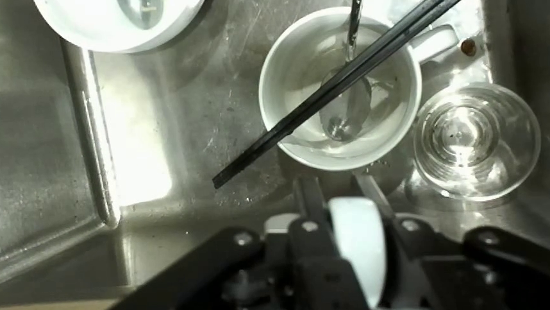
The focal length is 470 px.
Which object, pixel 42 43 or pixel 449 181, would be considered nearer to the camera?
pixel 449 181

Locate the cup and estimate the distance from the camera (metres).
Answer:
(359, 248), 0.130 metres

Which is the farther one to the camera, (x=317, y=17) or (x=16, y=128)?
(x=16, y=128)

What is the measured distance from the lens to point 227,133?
433mm

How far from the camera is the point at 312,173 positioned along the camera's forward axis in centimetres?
41.3

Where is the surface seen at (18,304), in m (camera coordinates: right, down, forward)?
(-0.160, 0.093, 0.284)

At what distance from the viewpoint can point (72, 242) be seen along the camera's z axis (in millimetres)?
406

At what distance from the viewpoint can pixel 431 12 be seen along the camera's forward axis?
294 mm

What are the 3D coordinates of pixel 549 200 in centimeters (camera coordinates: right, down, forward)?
(17.0, 2.8, 30.0)

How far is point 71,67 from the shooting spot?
0.45 meters

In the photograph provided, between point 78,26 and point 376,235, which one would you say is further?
point 78,26

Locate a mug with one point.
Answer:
[300, 65]

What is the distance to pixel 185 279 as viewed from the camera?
106mm

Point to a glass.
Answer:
[476,141]

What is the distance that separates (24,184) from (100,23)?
15.2cm

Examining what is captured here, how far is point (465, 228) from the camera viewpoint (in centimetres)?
37.5

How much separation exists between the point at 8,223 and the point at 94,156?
4.43 inches

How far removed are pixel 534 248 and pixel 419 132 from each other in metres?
0.27

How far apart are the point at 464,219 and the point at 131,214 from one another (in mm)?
302

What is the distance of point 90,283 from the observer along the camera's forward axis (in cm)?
34.9
